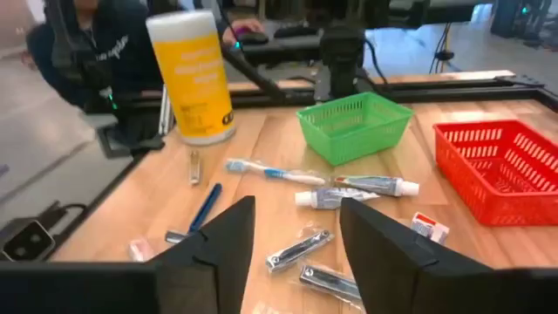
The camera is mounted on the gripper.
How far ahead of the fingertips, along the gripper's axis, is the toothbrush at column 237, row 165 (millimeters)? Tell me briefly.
314 mm along the approach axis.
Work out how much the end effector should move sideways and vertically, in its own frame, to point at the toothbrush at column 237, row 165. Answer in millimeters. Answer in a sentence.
The gripper should go 73 mm left and 109 mm down.
